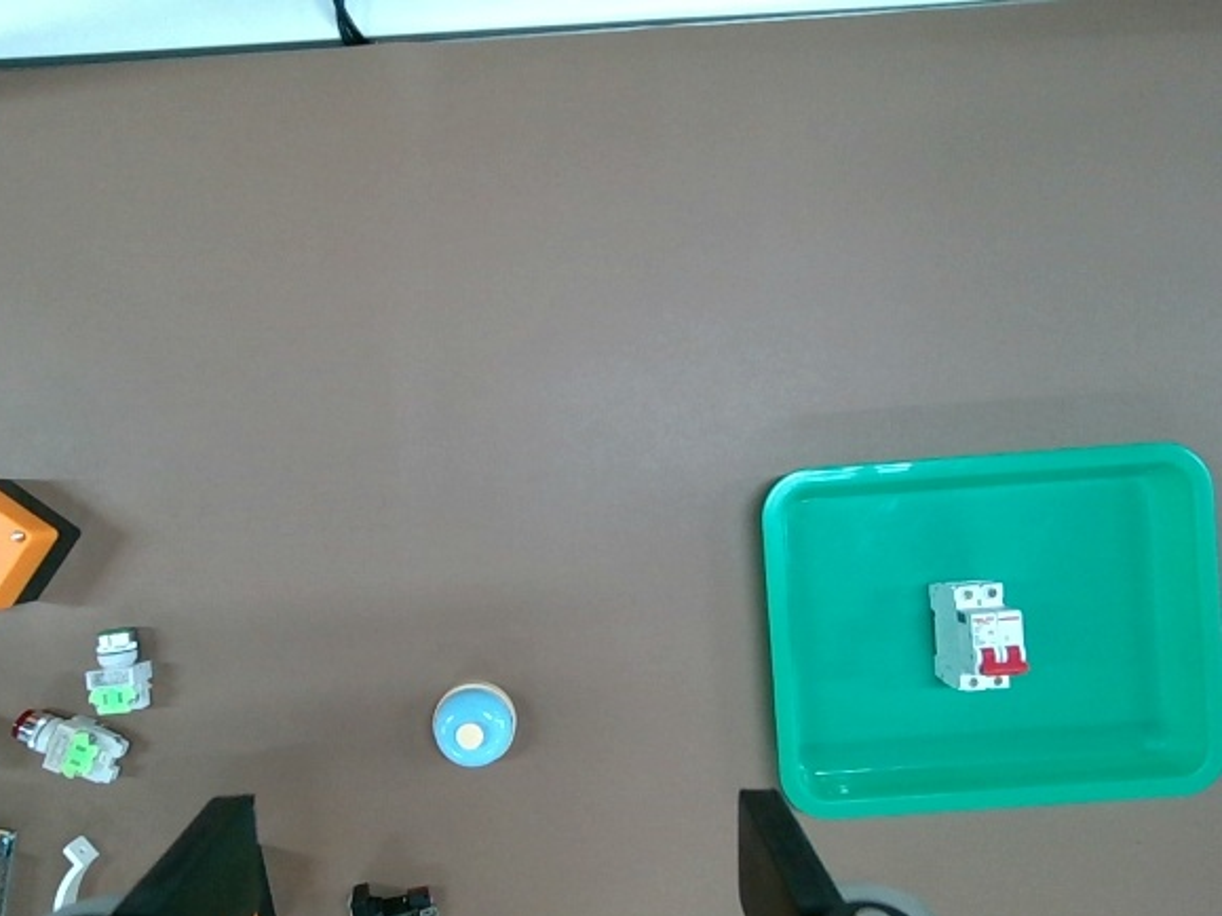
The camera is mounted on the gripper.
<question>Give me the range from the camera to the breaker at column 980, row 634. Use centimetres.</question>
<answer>around 56.5 cm</answer>
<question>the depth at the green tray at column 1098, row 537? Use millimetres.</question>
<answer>around 628 mm</answer>
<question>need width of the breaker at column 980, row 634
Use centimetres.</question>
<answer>around 6.3 cm</answer>
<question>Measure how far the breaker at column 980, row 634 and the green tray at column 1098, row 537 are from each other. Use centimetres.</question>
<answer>around 15.5 cm</answer>
